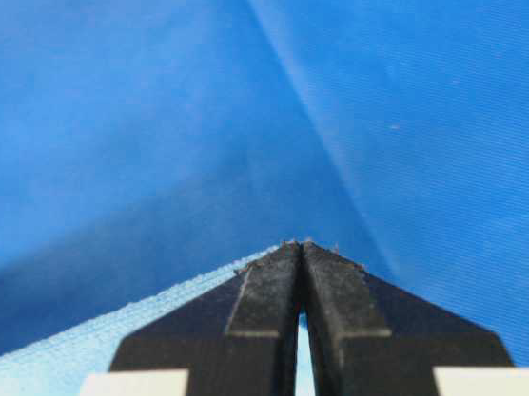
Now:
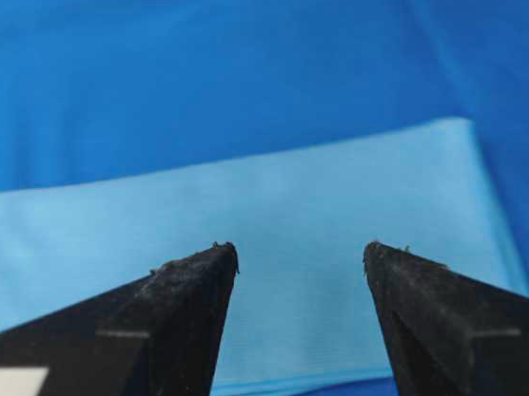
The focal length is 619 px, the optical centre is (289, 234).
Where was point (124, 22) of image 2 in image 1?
out of view
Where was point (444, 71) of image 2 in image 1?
[280, 87]
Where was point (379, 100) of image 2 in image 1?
[187, 154]
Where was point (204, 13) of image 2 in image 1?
out of view
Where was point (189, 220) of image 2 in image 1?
out of view
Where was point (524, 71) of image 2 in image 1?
[396, 73]
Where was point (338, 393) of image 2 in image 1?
out of view
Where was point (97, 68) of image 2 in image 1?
out of view
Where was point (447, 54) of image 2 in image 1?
[281, 53]
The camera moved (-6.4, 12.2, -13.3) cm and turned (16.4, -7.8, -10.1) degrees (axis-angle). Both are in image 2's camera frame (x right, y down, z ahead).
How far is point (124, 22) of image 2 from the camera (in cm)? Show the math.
Same point in image 1: out of view, so can't triangulate
Depth by eye ≈ 45.7 cm
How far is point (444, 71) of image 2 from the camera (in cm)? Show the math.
Same point in image 1: (280, 87)
Lens distortion: small
Corrected for the turn = (280, 87) rotated by (-16.4, 7.8, 10.1) degrees = (374, 274)
Parallax in y = 274 - 71 = 203 px
Pixels from centre = 274 - 234 = 40 px
Depth = (focal length * move down - pixels from centre * move ahead) / parallax = (619 * 12.2 - 40 * (-13.3)) / 203 = (7551.8 - (-532)) / 203 = 8083.8 / 203 = 39.8 cm
